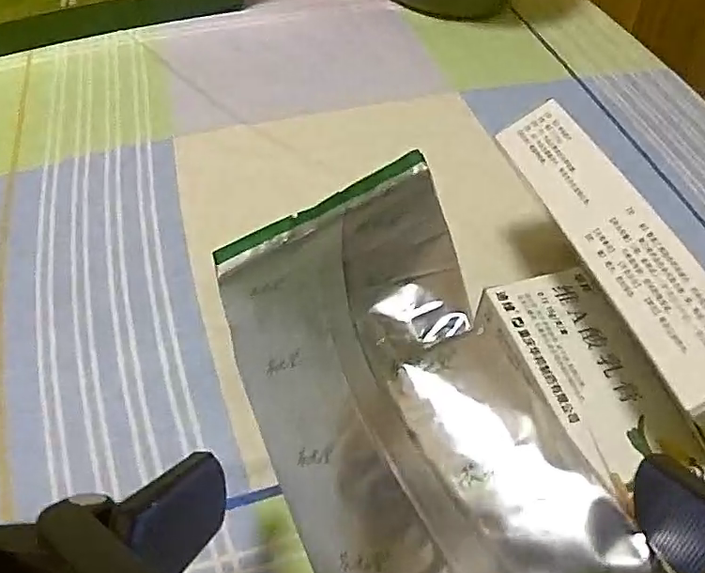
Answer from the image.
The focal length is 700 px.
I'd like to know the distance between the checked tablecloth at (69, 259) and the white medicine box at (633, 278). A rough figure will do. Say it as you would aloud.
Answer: Twenty centimetres.
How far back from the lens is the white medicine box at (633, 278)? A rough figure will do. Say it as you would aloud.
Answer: Seventeen centimetres.
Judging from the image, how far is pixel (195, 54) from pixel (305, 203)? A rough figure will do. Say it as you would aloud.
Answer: Thirteen centimetres.
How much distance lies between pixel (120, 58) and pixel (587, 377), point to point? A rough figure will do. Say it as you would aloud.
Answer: Twenty-nine centimetres.
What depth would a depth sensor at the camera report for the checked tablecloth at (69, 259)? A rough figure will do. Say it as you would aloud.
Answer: Twenty-five centimetres.
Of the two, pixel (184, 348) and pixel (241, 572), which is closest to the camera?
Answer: Pixel (241, 572).
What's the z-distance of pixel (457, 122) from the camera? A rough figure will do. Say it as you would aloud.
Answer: Thirty-three centimetres.
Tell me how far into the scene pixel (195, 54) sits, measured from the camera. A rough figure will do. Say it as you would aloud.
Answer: Thirty-six centimetres.
